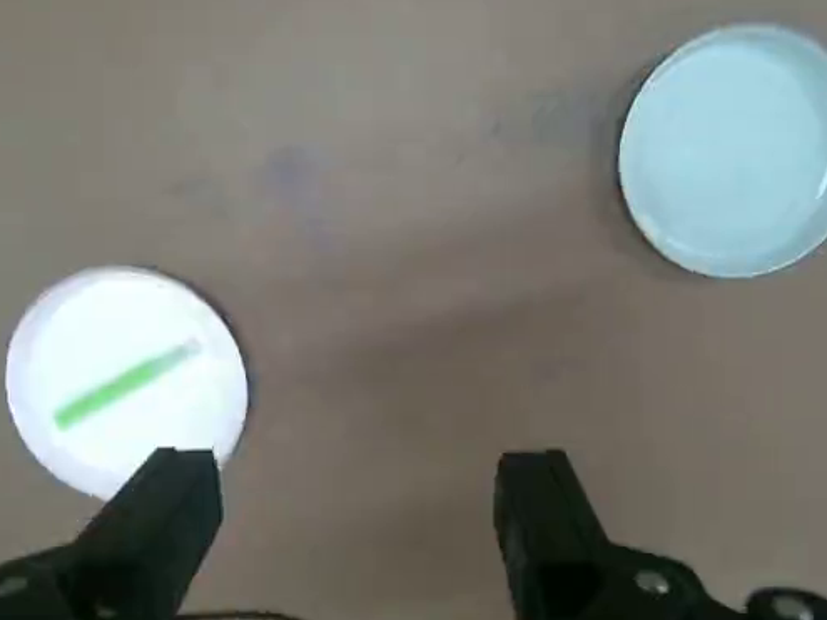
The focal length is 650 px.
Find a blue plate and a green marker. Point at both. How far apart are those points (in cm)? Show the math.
Blue plate: pixel (744, 151), depth ≈ 49.0 cm
Green marker: pixel (124, 381), depth ≈ 50.4 cm
Difference in the image plane ≈ 51.1 cm
Depth difference = 50.4 - 49.0 = 1.4 cm
Straight-line distance = √(difference in the image plane² + depth difference²) = √(51.1² + 1.4²) = 51.1 cm
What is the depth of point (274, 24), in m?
0.476
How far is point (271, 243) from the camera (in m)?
0.497
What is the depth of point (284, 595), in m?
0.534
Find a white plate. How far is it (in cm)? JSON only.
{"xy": [54, 442], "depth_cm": 50.8}
